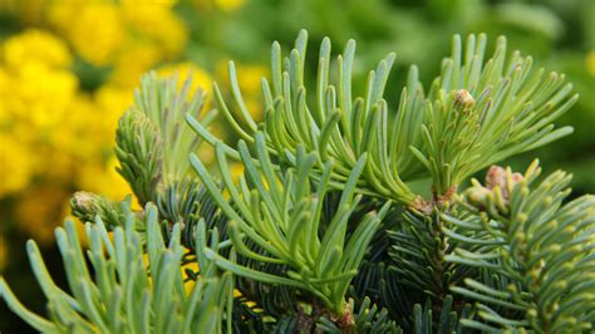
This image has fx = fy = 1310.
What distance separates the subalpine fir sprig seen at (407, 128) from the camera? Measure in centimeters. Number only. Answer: 30.8
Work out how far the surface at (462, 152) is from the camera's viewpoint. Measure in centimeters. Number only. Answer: 30.1
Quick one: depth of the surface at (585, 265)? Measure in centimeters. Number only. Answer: 27.5
